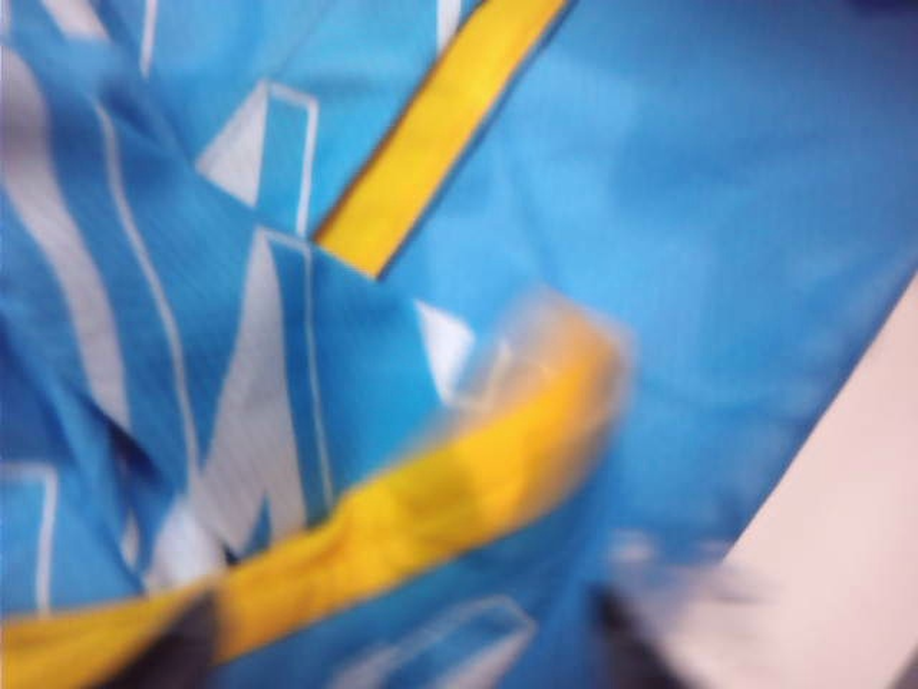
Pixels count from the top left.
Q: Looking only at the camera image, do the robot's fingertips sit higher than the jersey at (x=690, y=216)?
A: no
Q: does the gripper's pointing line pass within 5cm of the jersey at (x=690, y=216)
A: no
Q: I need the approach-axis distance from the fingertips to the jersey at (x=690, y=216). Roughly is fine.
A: about 5in
